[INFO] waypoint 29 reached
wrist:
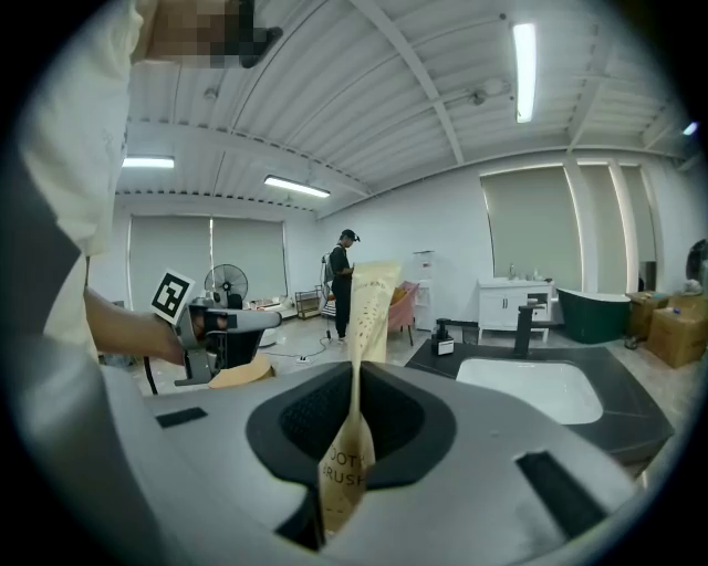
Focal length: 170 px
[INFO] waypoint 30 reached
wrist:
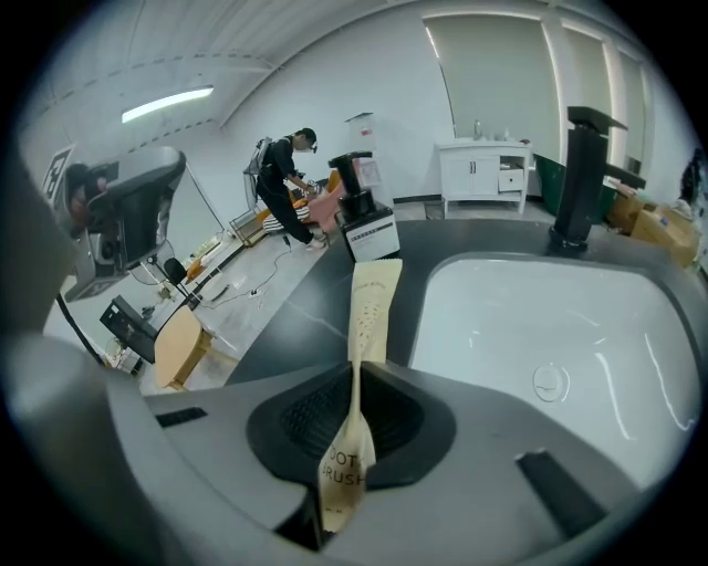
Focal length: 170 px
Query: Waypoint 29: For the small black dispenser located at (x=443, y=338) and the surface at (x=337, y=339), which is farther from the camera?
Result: The surface at (x=337, y=339)
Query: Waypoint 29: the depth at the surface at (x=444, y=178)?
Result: 2.53 meters
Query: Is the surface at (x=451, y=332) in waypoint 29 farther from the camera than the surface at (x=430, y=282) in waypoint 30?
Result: Yes
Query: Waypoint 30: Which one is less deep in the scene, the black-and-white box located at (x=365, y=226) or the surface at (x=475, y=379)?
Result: The surface at (x=475, y=379)
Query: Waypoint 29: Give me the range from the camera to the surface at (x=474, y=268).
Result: 2.40 meters
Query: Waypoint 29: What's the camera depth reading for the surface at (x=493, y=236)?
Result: 2.16 meters
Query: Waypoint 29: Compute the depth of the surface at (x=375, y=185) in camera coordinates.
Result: 3.25 meters
